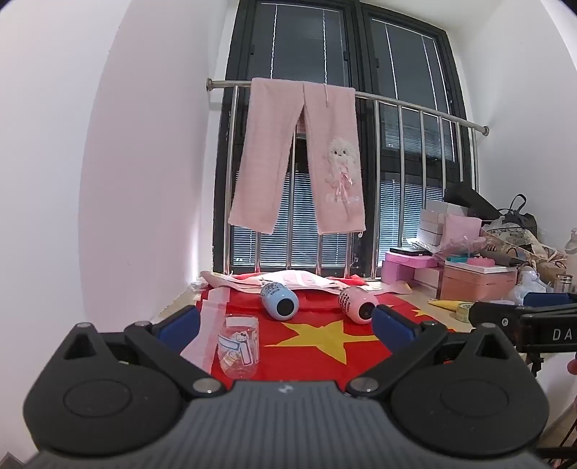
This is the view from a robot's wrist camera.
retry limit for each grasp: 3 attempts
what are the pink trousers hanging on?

the metal railing

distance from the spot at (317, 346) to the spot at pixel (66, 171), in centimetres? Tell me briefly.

Estimated: 52.7 cm.

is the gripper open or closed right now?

the gripper is open.

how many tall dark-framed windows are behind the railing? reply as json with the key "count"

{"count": 2}

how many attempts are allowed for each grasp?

each grasp is allowed up to 3 attempts.

